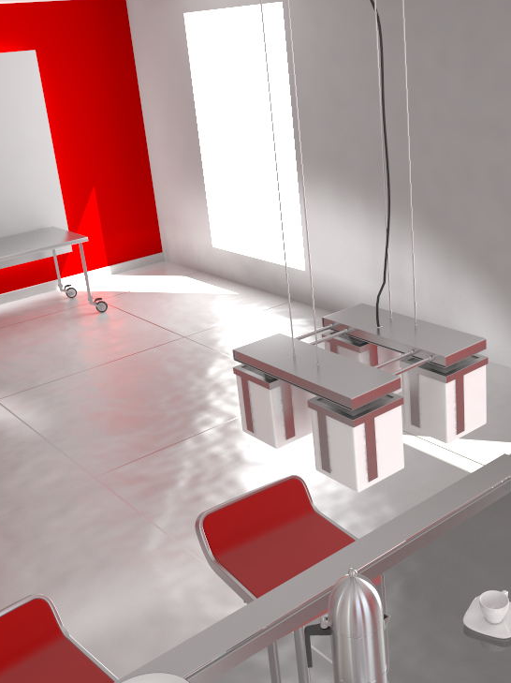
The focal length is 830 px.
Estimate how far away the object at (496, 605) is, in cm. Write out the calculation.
Edges: (494, 590), (494, 624)
Real span ≈ 7.3 cm
Apparent span = 624 − 590 = 34 px
Depth = focal length × real span ÷ apparent span = 830 × 7.3 ÷ 34 = 178.2 cm
